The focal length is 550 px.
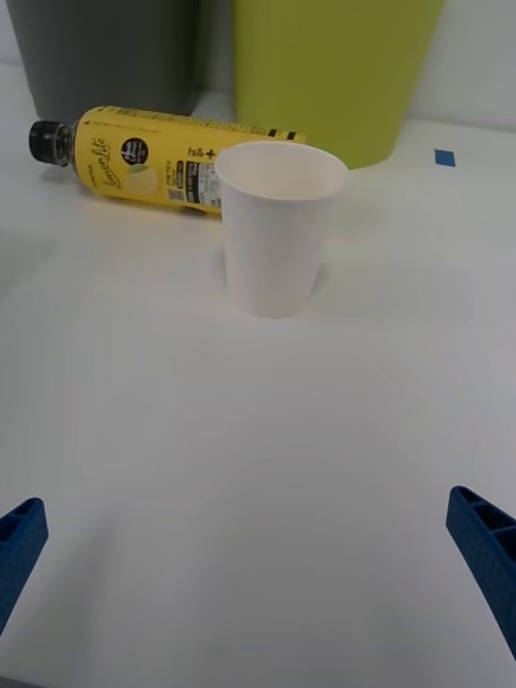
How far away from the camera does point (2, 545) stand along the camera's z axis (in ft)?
0.387

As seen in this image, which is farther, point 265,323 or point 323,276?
point 323,276

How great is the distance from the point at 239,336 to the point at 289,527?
0.120 m

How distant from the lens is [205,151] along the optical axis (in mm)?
369

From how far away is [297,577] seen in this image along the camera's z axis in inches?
8.23

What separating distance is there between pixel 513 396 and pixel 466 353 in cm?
3.7

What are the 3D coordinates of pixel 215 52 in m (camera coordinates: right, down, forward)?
(-0.045, -0.312, 0.581)

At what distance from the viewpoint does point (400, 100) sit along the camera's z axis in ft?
1.560

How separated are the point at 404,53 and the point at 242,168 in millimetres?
225

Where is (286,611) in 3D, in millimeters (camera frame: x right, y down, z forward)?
(10, 99, 199)

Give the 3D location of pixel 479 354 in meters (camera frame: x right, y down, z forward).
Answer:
(0.128, 0.006, 0.317)

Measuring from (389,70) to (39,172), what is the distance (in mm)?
297

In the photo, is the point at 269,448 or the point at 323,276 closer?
the point at 269,448

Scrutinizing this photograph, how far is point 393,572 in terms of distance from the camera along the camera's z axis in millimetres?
214

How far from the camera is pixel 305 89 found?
447 millimetres

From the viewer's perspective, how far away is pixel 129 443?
24.9 centimetres

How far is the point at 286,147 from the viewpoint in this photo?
314mm

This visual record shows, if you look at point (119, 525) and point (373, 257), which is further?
point (373, 257)

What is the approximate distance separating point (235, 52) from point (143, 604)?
0.452m

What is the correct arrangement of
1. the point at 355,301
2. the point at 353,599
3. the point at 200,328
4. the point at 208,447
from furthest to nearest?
the point at 355,301 > the point at 200,328 > the point at 208,447 > the point at 353,599

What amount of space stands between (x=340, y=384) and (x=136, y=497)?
0.396 feet

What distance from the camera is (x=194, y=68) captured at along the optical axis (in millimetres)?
543

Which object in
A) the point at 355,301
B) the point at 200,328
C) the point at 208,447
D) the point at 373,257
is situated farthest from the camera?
the point at 373,257
